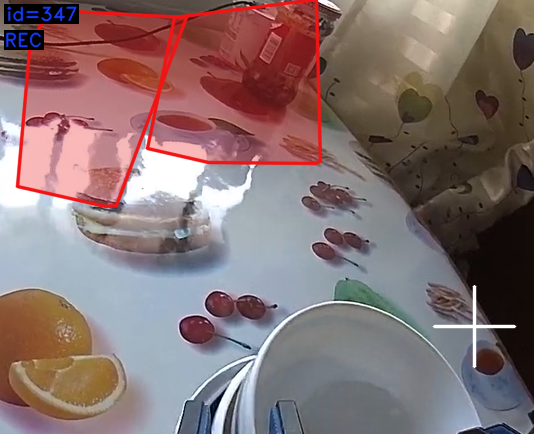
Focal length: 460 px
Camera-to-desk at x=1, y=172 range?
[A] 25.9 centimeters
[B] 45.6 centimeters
A
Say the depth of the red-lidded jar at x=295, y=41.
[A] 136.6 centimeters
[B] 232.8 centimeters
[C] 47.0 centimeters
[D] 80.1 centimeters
C
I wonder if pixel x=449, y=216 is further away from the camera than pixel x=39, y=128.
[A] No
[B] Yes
B
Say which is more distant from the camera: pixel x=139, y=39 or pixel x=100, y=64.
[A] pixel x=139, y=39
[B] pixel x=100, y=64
A
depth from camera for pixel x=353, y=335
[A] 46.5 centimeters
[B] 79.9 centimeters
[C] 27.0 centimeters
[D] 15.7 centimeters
D
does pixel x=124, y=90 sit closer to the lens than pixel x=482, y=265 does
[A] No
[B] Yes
B
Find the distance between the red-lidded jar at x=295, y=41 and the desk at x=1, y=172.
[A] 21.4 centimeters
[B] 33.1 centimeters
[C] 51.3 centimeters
B
